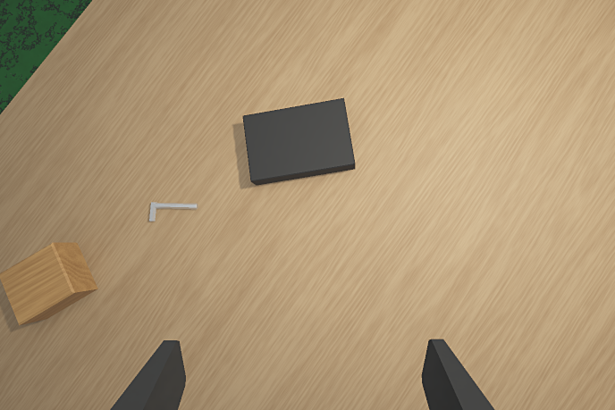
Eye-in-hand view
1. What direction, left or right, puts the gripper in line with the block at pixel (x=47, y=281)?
Left
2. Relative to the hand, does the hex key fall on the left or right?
Left
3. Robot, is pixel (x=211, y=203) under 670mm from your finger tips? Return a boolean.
True
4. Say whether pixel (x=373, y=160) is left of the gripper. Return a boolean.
False
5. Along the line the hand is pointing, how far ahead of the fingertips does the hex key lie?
About 238mm
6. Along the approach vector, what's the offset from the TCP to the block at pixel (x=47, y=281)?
About 189mm
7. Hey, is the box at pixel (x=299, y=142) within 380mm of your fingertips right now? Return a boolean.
True
